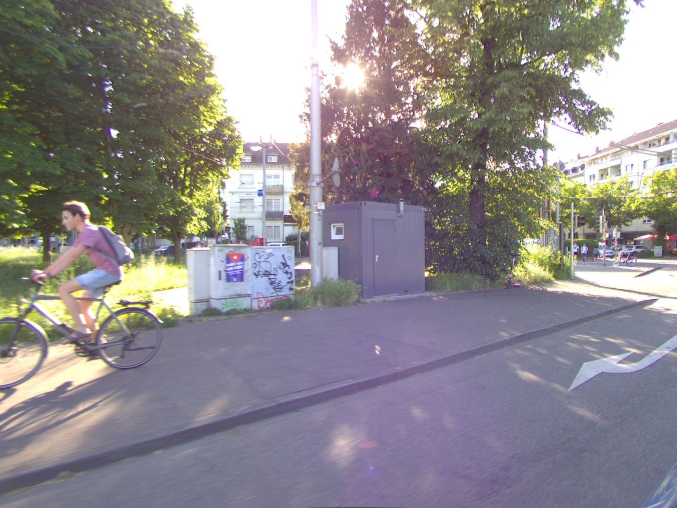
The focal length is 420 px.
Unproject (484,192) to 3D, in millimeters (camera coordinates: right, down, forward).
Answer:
(5852, -2358, 16593)

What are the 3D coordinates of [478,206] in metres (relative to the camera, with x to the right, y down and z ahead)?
(5.65, -1.83, 16.63)

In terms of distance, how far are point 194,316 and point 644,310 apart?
10363mm

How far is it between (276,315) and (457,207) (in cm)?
1067

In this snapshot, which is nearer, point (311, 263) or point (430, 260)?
point (311, 263)

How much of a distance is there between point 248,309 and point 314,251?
2.35 m

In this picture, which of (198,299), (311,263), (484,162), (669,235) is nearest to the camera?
(198,299)

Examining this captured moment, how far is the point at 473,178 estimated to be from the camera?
16.7 meters

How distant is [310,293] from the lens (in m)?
10.1

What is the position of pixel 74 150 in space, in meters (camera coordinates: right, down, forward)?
(-10.13, -3.82, 16.59)

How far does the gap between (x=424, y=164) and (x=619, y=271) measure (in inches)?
583

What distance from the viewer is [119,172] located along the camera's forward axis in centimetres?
1835

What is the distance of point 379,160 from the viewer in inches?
615

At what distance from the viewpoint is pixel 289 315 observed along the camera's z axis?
334 inches

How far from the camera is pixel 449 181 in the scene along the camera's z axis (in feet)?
57.7

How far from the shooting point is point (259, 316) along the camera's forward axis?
837 centimetres

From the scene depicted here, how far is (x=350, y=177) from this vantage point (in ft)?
59.7

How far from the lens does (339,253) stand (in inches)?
474

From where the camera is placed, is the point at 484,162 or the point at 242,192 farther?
the point at 242,192

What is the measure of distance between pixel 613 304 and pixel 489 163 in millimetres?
8072

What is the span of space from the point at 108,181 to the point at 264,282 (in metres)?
12.3

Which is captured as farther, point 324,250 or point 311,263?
point 324,250

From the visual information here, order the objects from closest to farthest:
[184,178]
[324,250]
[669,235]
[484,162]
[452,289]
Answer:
1. [324,250]
2. [452,289]
3. [484,162]
4. [184,178]
5. [669,235]
